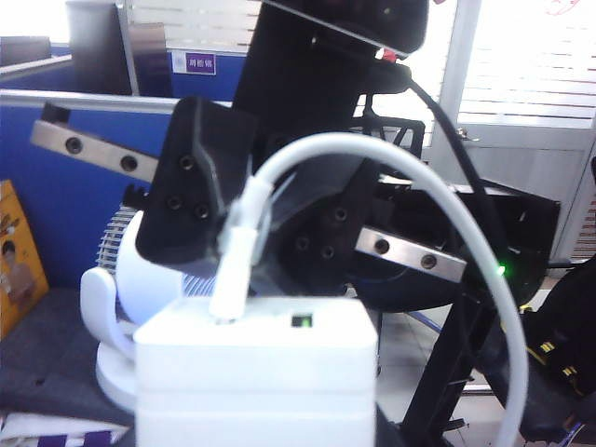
how far away is the spot at (29, 281) from the spot at (358, 198)
[centimeters] Tell me briefly.
Straight line: 82.7cm.
Please tell me the depth of the spot at (247, 126) as seen from the camera. [centimeters] Tell me briefly.
Roughly 15.3cm from the viewpoint.
Which would the camera see as farther away: the spot at (29, 281) or the spot at (351, 98)? Tell me briefly.
The spot at (29, 281) is farther.
